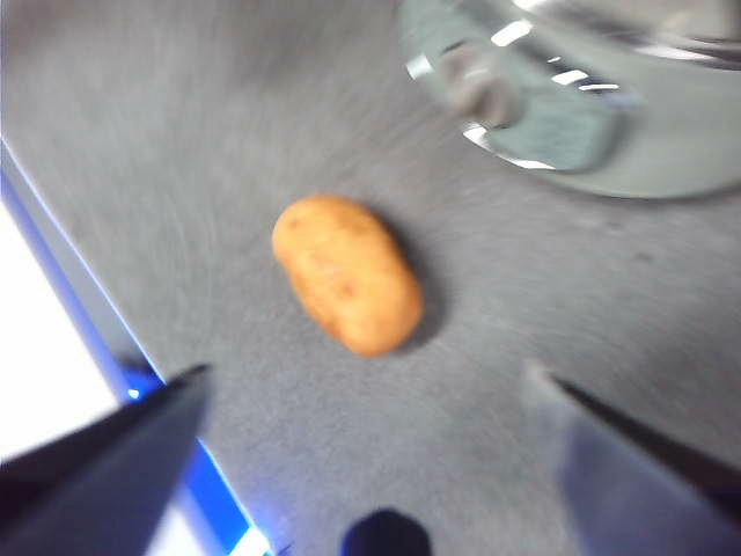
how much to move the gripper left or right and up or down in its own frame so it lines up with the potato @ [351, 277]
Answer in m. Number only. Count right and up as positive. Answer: [-0.015, -0.024]
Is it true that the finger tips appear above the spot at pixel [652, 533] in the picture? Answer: yes
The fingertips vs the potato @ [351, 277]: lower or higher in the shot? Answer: lower
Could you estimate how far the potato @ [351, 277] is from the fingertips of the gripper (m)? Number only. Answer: 0.145
